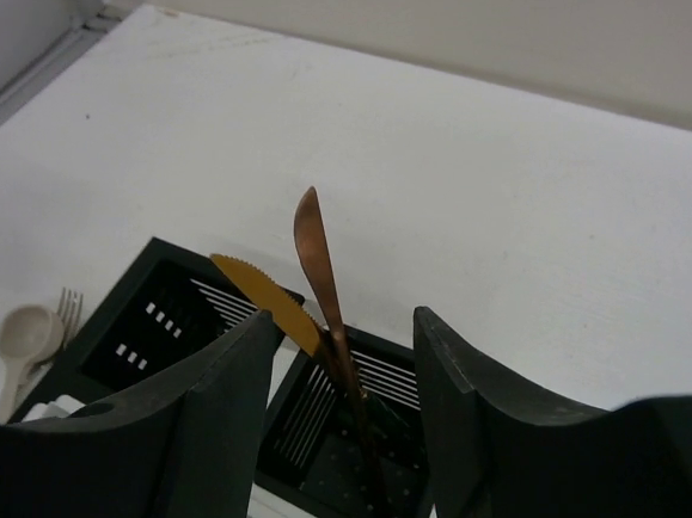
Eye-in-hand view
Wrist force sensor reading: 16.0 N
Determine whether the gold knife seen at (261, 297) is positioned at a distance of less than 40 centimeters from the camera. (yes/no)
yes
Let me know the depth of the copper knife seen at (322, 267).
22.9 centimeters
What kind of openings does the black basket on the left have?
It has narrow slots and small rectangular holes.
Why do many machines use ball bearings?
Ball bearings reduce friction between moving parts so they can turn smoothly.
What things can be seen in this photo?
Knives, a spoon, a fork, black baskets, gripper fingers
Tell me the distance from the camera to the point at (362, 335).
23.7 centimeters
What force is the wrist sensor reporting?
16.0 N
How far away from the viewer does the point at (155, 186) sit?
48.5 centimeters
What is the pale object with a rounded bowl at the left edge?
It is a spoon.
